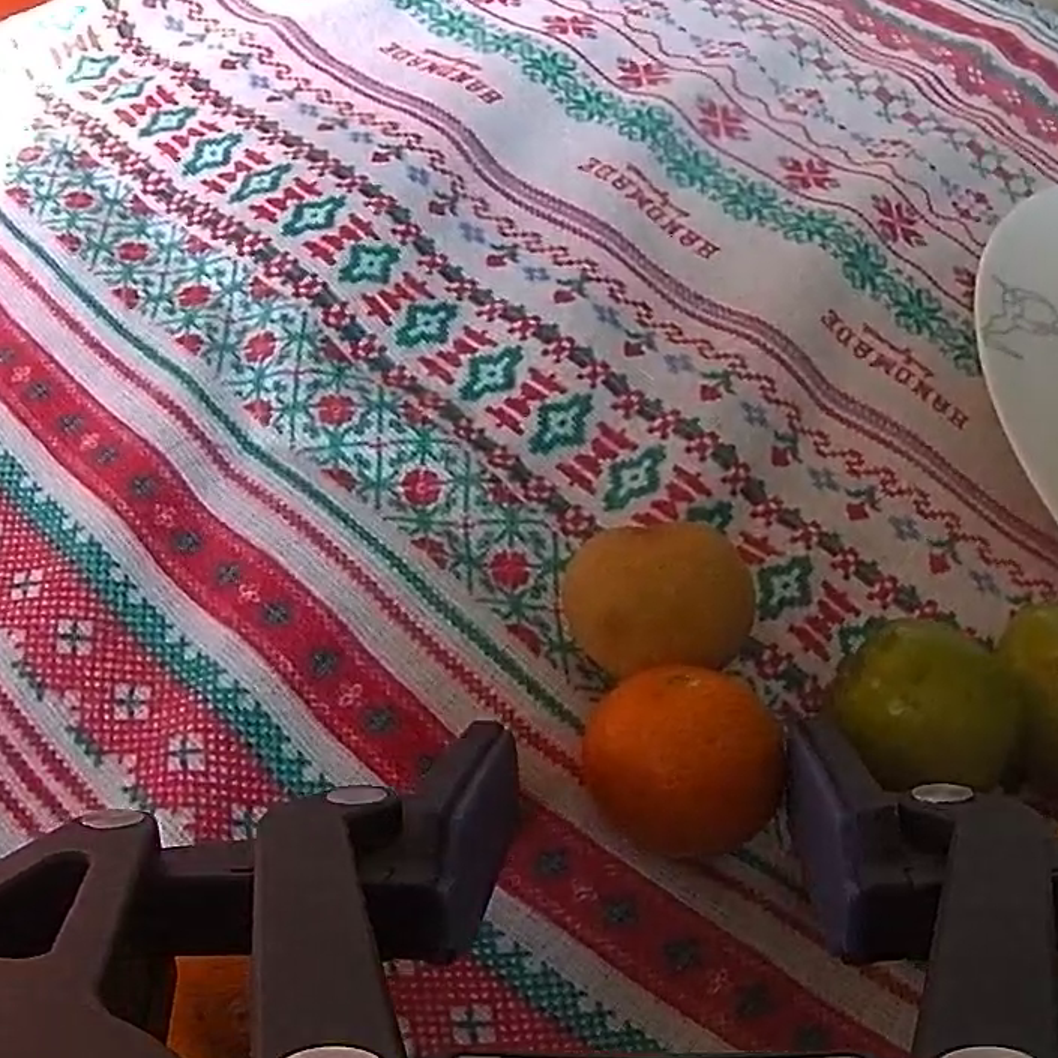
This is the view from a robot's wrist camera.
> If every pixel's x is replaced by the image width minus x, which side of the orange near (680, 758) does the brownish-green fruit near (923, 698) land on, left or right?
Left.
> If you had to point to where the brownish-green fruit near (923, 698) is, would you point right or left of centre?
Right.
